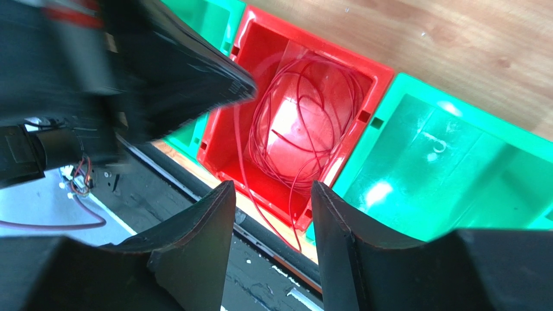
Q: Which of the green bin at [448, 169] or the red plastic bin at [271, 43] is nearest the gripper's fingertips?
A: The red plastic bin
